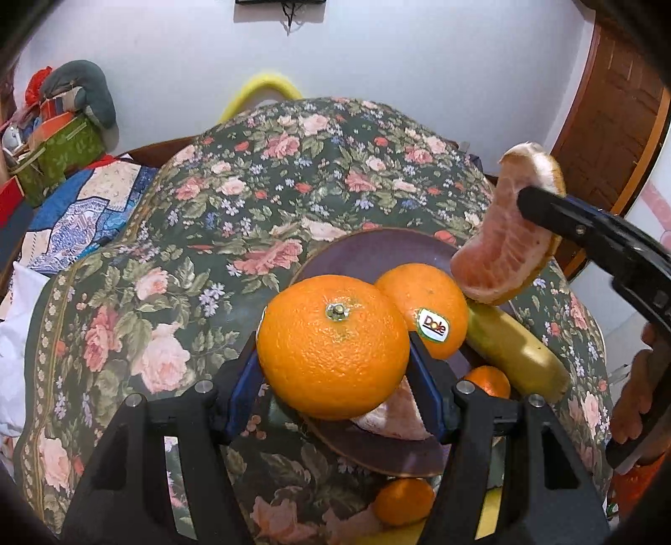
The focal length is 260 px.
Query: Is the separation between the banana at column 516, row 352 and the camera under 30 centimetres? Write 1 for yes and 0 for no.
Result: 1
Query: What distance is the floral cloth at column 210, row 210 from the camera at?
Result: 29.3 centimetres.
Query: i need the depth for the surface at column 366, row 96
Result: 112.6 centimetres.
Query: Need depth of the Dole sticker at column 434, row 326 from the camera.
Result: 12.5 centimetres.
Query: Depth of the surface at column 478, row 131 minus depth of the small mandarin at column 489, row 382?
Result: 121.1 centimetres.
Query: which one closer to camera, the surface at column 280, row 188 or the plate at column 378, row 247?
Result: The plate at column 378, row 247.
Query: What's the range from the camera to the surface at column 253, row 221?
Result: 29.2 centimetres.
